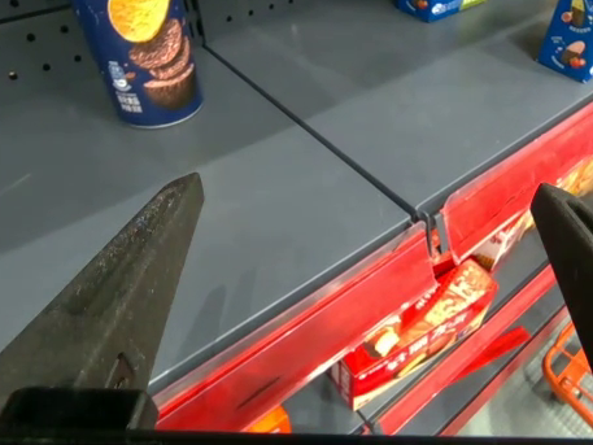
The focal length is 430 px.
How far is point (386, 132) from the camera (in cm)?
29.2
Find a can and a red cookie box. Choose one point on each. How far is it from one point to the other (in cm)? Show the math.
Can: at (130, 12), depth ≈ 24.1 cm
Red cookie box: at (432, 322), depth ≈ 57.8 cm
Gap in the image plane ≈ 36.2 cm
Depth gap = 57.8 − 24.1 = 33.7 cm
Straight-line distance = √(gap in the image plane² + depth gap²) = √(36.2² + 33.7²) = 49.5 cm
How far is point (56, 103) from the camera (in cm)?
31.2
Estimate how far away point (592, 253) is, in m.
0.094
